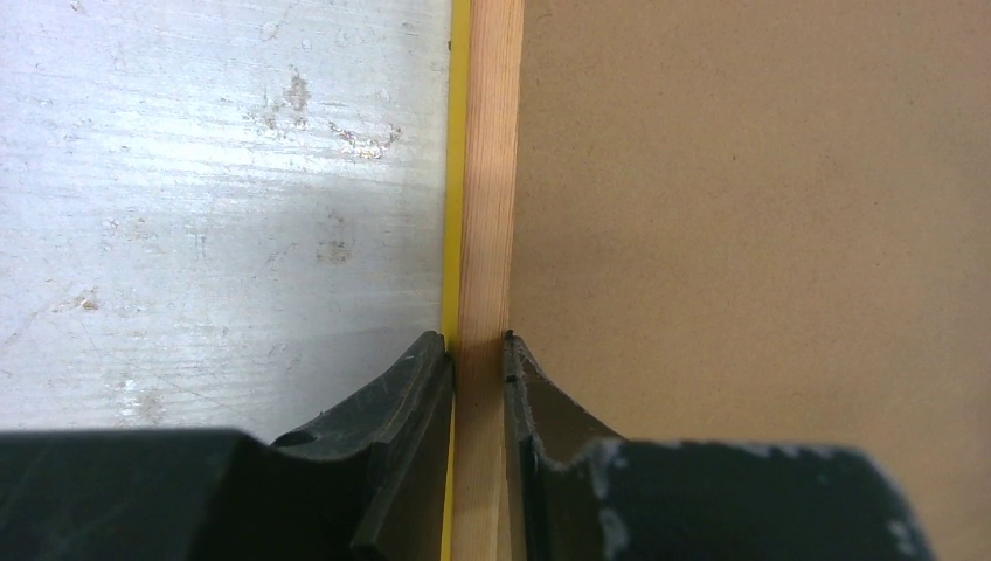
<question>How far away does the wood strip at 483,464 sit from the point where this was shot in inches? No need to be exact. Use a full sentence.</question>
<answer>Seen from the camera, the wood strip at 483,464 lies at a depth of 6 in.</answer>
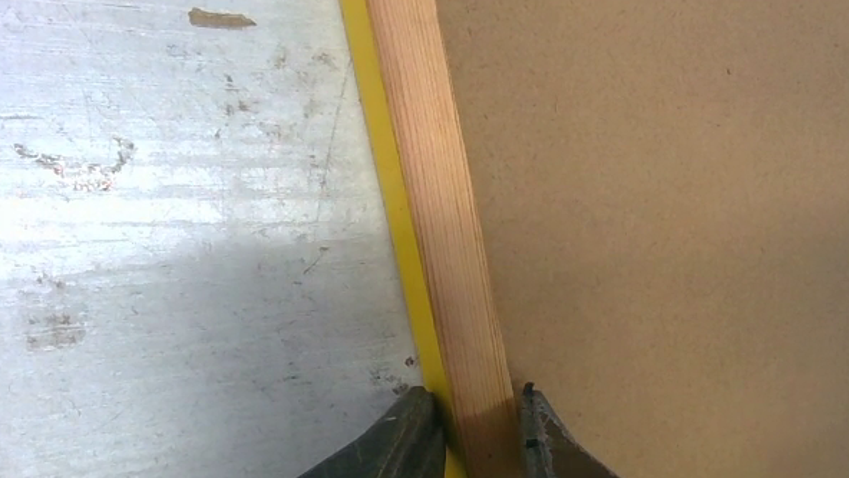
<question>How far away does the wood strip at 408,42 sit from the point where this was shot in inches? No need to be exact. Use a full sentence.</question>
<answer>Seen from the camera, the wood strip at 408,42 lies at a depth of 5 in.</answer>
